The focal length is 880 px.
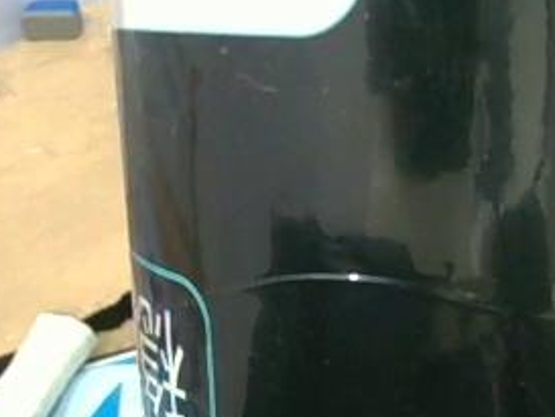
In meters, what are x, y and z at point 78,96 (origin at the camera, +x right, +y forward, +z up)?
(-0.147, 0.749, 0.083)

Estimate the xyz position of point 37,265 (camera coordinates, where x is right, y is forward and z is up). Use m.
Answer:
(-0.137, 0.563, -0.036)

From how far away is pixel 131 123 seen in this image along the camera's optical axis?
0.09 metres

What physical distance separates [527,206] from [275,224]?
2.1cm

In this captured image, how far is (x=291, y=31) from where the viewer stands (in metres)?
0.07

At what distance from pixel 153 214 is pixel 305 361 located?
2.1 cm

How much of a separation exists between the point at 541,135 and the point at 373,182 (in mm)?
14

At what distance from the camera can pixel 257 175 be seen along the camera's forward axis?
0.250 feet

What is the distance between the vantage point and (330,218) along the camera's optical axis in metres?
0.07

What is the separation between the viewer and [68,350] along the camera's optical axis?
441 mm

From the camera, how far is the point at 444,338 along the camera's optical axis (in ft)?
0.24

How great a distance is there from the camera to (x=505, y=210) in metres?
0.07

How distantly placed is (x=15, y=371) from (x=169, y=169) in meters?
0.37

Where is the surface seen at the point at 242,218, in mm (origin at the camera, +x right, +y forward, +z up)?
(-3, 78, -1)

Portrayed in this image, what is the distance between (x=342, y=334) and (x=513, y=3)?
30 millimetres

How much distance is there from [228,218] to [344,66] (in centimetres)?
1.7

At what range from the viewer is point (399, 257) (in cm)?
7.2

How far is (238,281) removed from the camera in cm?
7.9
